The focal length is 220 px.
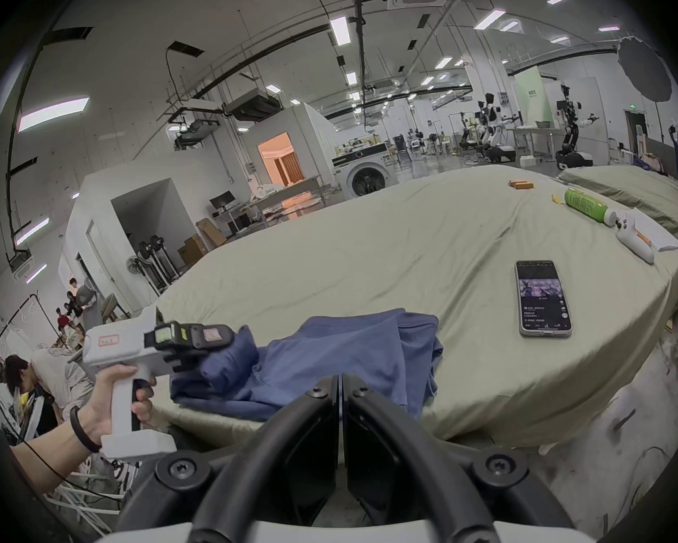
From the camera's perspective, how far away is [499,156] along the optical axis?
3.44 meters

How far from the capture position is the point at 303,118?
5871 mm

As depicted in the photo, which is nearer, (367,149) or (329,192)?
(367,149)

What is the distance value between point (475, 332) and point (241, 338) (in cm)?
31.4

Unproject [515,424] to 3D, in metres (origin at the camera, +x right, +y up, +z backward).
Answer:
(0.200, -0.171, -0.157)

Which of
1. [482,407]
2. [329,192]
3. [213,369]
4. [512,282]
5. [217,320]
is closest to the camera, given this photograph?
[482,407]

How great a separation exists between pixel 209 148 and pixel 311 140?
3.35m

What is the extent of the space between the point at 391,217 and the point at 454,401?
0.60 meters

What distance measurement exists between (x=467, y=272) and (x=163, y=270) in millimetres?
5227

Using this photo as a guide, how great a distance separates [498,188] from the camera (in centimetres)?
62.1

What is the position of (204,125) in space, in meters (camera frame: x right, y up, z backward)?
(-3.758, 4.107, -4.619)

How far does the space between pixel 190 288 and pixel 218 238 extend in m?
5.45

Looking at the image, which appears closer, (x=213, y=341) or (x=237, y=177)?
(x=213, y=341)

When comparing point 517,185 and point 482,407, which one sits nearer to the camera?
point 482,407

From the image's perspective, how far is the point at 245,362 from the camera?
27.4 cm

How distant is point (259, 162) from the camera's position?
660.9cm

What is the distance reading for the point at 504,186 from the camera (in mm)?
623

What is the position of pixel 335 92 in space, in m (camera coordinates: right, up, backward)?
(-0.173, 6.518, -6.453)

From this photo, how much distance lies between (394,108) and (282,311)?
27.711 feet

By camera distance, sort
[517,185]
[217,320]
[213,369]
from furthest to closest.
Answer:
[517,185] → [217,320] → [213,369]

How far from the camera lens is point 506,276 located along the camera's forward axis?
284 mm

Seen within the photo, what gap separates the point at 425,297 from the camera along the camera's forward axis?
325mm

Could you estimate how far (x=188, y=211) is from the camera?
4867mm
